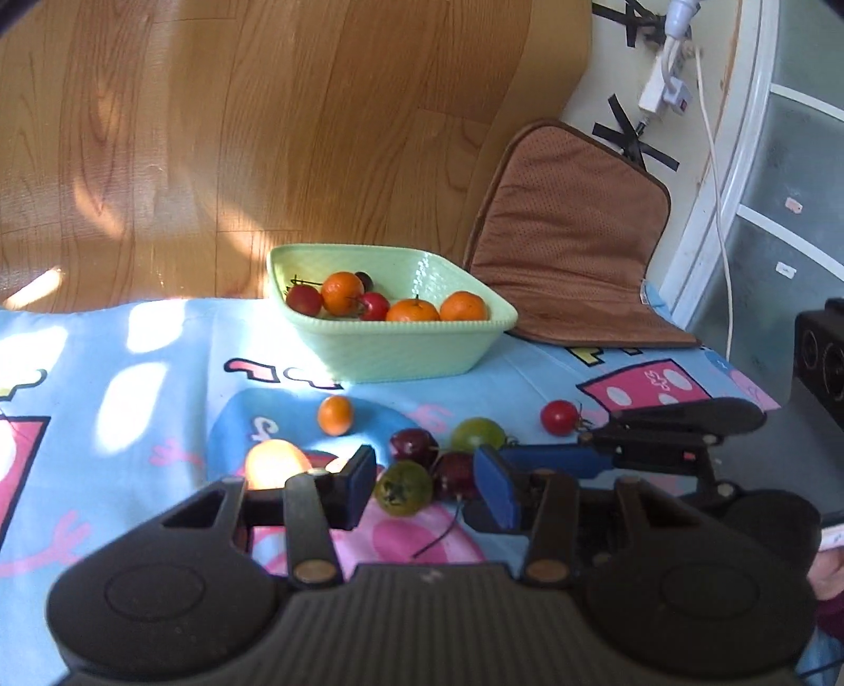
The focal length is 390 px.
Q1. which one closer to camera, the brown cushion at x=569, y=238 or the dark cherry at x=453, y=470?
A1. dark cherry

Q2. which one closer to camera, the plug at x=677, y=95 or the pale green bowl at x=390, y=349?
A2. pale green bowl

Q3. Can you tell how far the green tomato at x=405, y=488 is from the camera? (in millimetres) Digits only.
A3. 171

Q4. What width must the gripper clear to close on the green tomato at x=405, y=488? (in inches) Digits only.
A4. 1

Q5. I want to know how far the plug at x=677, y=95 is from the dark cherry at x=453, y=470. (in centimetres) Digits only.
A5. 54

